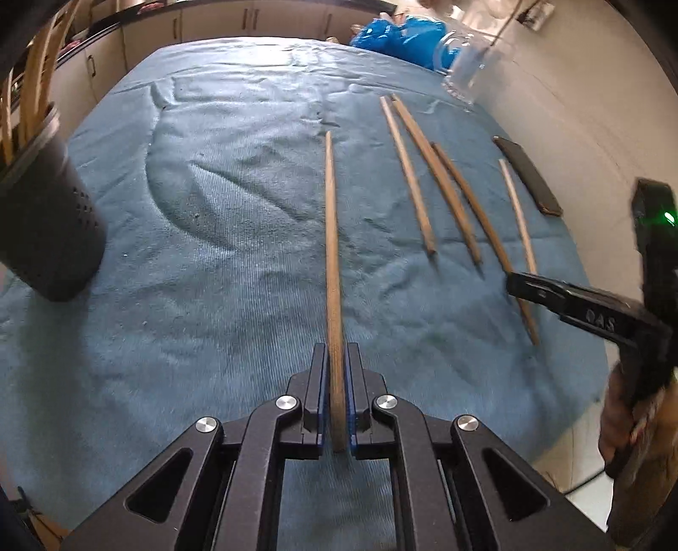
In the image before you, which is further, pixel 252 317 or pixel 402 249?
pixel 402 249

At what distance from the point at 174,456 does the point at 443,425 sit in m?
0.077

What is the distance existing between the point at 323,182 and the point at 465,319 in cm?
14.2

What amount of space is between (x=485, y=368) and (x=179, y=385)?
18.9cm

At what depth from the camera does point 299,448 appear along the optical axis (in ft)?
0.204

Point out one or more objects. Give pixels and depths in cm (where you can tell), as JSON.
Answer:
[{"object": "dark perforated holder", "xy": [38, 229]}, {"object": "long wooden chopstick", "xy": [332, 237], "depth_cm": 16.2}, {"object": "blue cloth", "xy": [211, 254], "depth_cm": 13.9}, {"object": "blue bag", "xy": [398, 38]}]

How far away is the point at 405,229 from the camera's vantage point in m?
0.184

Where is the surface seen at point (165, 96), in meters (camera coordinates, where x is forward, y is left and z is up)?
(0.192, 0.197, 0.215)

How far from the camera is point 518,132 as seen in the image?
44.1 cm

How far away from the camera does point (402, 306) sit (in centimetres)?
15.7

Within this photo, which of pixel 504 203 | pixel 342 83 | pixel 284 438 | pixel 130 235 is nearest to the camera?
pixel 284 438

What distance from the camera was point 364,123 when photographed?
0.235 m

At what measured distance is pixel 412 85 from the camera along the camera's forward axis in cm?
33.6

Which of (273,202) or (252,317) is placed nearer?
(252,317)

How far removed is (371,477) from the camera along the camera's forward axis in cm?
10.8

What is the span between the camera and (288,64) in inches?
10.72

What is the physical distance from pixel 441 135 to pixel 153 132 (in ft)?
1.072

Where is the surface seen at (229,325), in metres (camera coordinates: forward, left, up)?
(0.126, 0.056, -0.022)
